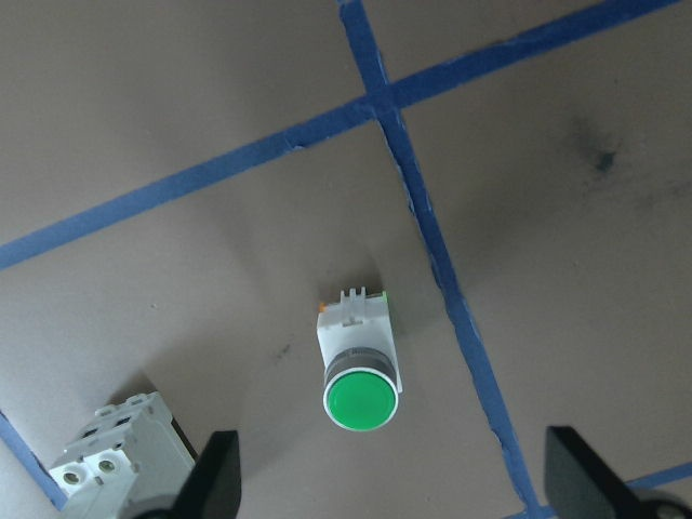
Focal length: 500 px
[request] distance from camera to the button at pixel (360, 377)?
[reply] about 18.6 centimeters
